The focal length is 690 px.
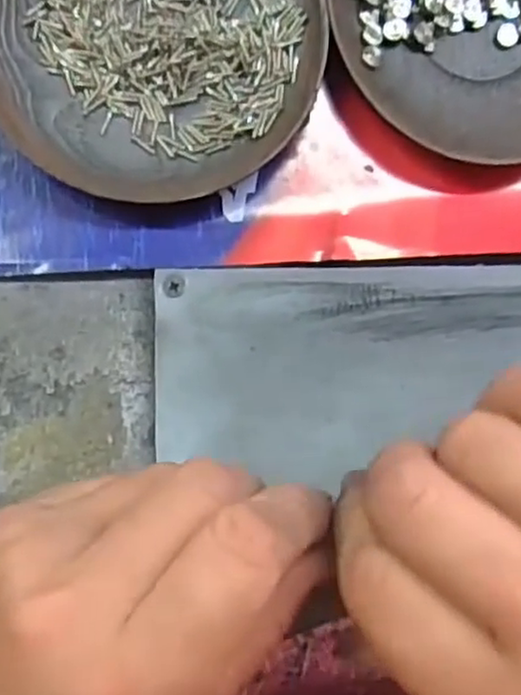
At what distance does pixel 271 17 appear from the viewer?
239 millimetres

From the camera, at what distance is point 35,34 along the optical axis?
0.771ft

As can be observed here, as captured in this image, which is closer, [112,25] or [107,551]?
[107,551]

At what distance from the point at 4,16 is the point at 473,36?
16.5 centimetres

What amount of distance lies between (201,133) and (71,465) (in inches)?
4.89

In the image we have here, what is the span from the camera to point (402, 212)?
0.817 feet

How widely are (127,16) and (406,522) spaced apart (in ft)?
0.634

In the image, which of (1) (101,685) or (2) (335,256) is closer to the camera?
(1) (101,685)

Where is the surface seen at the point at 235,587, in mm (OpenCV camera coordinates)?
(-5, 50, 142)

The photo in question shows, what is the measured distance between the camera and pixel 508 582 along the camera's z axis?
0.128 metres

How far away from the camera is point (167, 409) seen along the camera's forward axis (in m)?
0.236

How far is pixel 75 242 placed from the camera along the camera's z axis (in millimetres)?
241

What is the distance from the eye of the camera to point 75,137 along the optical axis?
0.235 metres

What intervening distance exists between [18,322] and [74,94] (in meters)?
0.080

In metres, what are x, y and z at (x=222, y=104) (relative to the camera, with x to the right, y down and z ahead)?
(-0.013, -0.084, 0.239)

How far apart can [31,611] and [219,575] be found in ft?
0.129

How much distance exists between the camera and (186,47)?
0.238m

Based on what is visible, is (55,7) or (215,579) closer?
(215,579)

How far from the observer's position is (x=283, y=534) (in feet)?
0.501

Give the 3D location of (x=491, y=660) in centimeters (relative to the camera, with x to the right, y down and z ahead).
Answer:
(4.4, 5.9, 12.8)

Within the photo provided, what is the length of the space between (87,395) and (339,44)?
0.149 m
